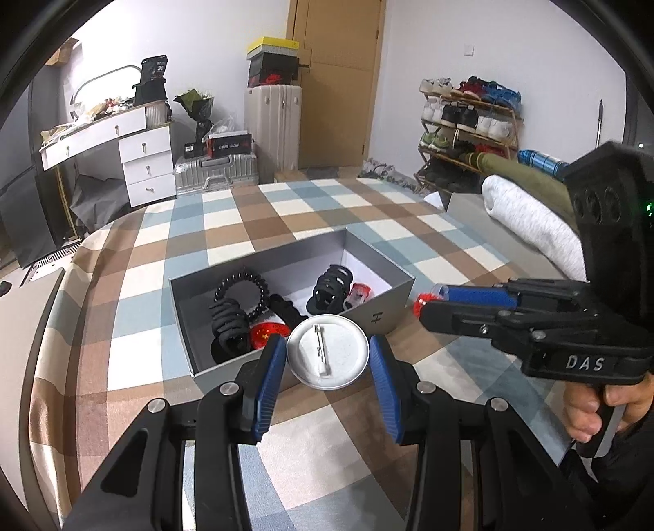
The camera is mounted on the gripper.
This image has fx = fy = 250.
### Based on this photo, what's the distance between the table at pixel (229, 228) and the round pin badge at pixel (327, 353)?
Around 12.2 in, point to point.

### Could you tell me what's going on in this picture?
A hand-held gripper with blue-padded fingers is held over a table with a checkered cloth, where a grey box contains several small items, in a room with a white desk, suitcases and a shoe rack.

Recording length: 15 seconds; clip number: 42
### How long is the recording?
The recording is 15 seconds long.

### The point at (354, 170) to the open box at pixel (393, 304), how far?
Around 87.0 in.

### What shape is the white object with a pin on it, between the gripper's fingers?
Round, like a disc

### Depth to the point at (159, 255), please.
The camera is 11.8 in from the point at (159, 255).

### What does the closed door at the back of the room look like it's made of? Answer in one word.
Wood

